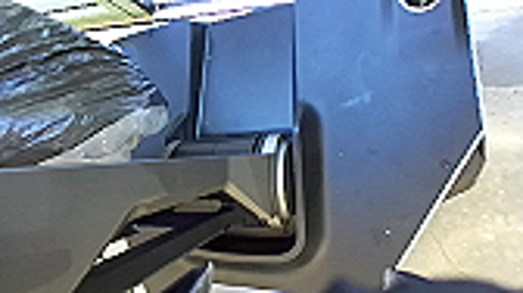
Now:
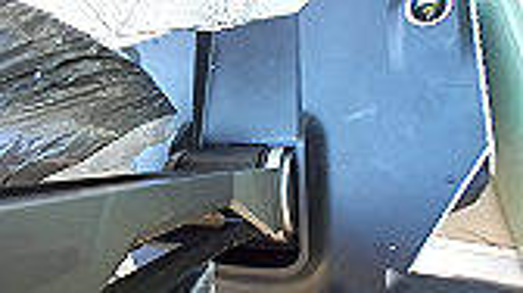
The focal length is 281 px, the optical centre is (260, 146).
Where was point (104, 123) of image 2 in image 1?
[96, 110]
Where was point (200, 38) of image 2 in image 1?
[195, 29]
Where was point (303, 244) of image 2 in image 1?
[300, 230]
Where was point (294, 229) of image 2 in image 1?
[291, 216]
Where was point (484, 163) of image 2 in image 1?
[477, 147]
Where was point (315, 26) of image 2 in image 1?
[310, 15]
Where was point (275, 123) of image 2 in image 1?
[271, 112]
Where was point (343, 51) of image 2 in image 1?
[338, 39]
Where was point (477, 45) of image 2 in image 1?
[471, 30]
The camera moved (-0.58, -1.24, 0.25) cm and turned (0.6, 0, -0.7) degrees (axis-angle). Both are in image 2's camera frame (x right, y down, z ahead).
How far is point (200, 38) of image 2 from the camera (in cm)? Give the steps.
In image 1: (195, 29)
Lens distortion: small
Without the rotation = (195, 29) rotated by (-0.6, 0, 0.7) degrees = (197, 32)
Disparity in y = 32 - 38 = -6 px, too small to triangulate
Depth by eye ≈ 53.2 cm
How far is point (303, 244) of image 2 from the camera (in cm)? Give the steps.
In image 1: (300, 230)
Lens distortion: small
Without the rotation = (300, 230) rotated by (-0.6, 0, 0.7) degrees = (299, 234)
Disparity in y = 234 - 244 = -10 px
Pixels from centre = 234 - 146 = 88 px
Depth = (focal length × move down - pixels from centre × move ahead) / disparity = (281 × (-1.24) - 88 × 0.25) / (-10) = (-348.44 - 22) / (-10) = -370.44 / (-10) = 37.0 cm
